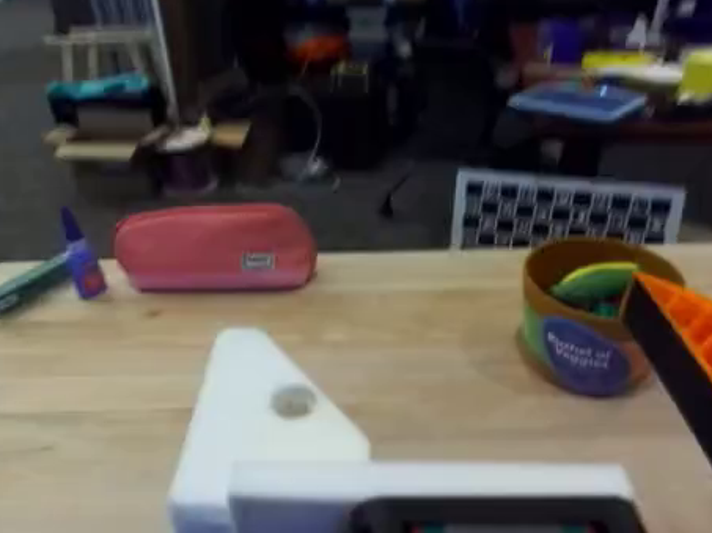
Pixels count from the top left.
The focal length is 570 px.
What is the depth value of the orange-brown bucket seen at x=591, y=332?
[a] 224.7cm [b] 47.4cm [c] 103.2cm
b
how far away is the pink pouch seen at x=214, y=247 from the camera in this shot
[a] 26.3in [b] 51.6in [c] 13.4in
a
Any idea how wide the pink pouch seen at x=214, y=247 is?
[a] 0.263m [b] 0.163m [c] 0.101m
c
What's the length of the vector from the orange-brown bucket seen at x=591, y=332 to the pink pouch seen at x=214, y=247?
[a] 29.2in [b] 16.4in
b
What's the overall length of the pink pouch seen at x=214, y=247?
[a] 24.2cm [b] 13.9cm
a
